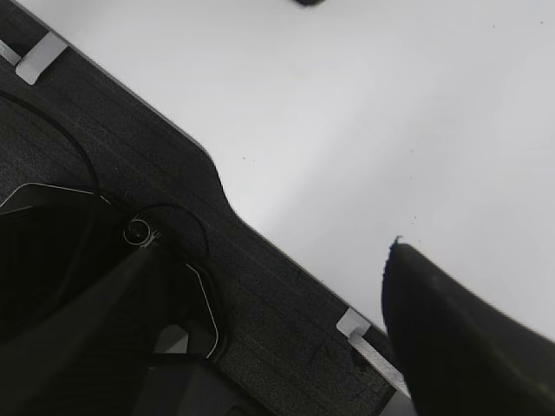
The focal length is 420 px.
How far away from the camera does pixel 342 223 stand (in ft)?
0.91

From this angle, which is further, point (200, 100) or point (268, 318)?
point (268, 318)

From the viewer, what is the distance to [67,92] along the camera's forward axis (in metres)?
1.00

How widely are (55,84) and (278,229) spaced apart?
94.0 centimetres

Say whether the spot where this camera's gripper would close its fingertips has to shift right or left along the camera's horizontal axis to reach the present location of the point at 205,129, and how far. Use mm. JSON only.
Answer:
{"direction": "left", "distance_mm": 48}

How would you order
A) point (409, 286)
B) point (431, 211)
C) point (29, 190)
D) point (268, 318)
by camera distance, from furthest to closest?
point (268, 318) > point (29, 190) > point (431, 211) > point (409, 286)

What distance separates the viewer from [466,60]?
11.86 inches

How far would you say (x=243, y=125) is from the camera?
0.943 ft

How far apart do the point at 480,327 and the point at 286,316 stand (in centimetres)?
89.4

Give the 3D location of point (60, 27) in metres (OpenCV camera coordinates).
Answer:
(-0.153, -0.115, 0.299)

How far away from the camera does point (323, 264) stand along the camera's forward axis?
27.0 cm

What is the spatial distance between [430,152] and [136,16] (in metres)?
0.23

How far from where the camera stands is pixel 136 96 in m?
0.29

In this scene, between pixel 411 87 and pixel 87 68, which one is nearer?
pixel 411 87

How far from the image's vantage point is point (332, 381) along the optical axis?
36.25 inches

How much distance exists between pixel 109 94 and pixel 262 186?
0.85 meters

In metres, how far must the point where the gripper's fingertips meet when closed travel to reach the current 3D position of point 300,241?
0.15

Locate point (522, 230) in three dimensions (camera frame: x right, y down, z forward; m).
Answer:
(0.158, 0.025, 0.278)

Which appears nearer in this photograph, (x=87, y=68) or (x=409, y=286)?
(x=409, y=286)

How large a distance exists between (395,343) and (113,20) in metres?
0.29

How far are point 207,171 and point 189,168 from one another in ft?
0.14

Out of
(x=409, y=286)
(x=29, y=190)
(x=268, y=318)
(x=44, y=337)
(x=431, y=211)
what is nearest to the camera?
(x=44, y=337)

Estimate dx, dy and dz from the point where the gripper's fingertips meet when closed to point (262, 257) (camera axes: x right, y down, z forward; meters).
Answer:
(-0.037, 0.122, 0.834)

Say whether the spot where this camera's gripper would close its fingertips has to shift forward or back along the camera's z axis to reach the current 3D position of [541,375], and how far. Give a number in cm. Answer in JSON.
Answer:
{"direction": "back", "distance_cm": 5.8}

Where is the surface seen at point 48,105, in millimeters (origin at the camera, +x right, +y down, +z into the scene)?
(-534, -202, 995)

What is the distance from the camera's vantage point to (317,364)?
92.5 cm

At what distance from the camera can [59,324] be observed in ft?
0.26
